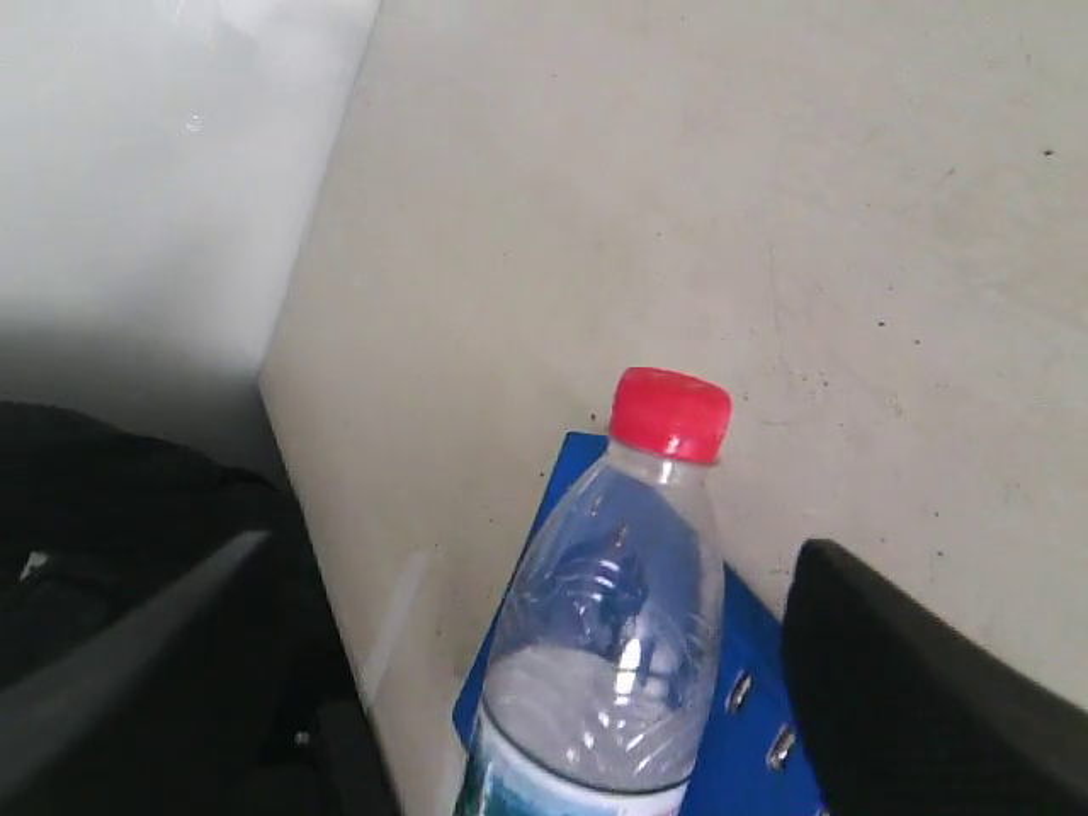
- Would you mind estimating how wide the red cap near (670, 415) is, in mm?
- 32mm
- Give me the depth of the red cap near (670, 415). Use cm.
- 22.2cm
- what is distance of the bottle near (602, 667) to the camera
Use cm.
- 21.3cm
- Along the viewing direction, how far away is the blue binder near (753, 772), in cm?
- 23.5cm
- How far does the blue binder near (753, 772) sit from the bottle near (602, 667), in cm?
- 6.1cm
